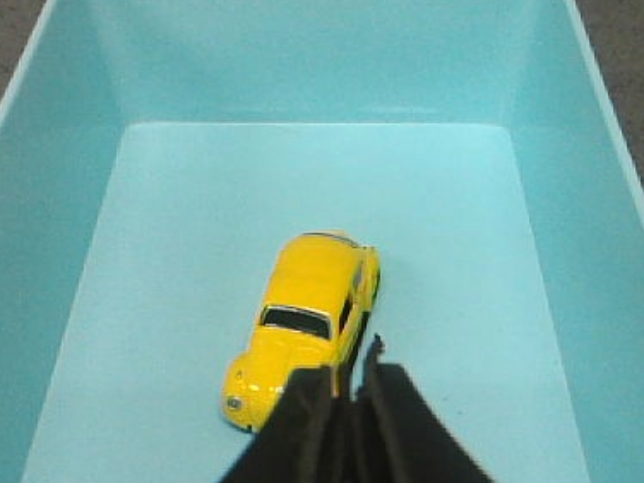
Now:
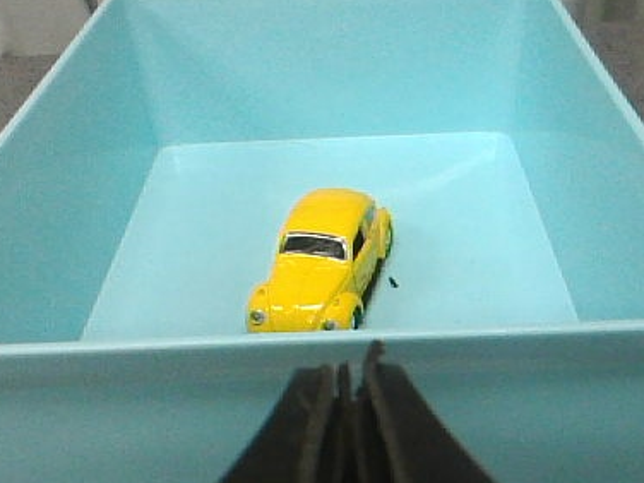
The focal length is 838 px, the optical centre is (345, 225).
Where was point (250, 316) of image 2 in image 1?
[227, 402]
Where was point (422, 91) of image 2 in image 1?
[417, 81]
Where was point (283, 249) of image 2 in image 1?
[263, 321]
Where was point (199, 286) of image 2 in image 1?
[170, 330]
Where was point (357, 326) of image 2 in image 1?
hidden
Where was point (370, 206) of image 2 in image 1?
[359, 265]
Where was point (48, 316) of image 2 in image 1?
[7, 403]
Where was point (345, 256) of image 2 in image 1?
[330, 335]
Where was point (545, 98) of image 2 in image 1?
[554, 129]
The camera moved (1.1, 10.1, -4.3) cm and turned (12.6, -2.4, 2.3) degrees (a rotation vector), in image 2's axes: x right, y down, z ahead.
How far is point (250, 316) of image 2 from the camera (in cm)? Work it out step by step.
Match in image 1: (227, 402)
Lens distortion: small
Corrected for the turn = (227, 402) rotated by (-12.6, 2.4, -2.3) degrees = (267, 610)
Shift in y = 610 - 316 = 294 px
Pixels from centre = 610 - 225 = 385 px
Depth = (focal length * move down - pixels from centre * move ahead) / shift = (838 * 10.1 - 385 * (-4.3)) / 294 = (8463.8 - (-1655.5)) / 294 = 10119.3 / 294 = 34.4 cm
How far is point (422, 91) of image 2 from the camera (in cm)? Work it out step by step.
Match in image 1: (417, 81)
Lens distortion: small
Corrected for the turn = (417, 81) rotated by (-12.6, 2.4, -2.3) degrees = (449, 263)
Shift in y = 263 - 91 = 172 px
Pixels from centre = 263 - 225 = 38 px
Depth = (focal length * move down - pixels from centre * move ahead) / shift = (838 * 10.1 - 38 * (-4.3)) / 172 = (8463.8 - (-163.4)) / 172 = 8627.2 / 172 = 50.2 cm
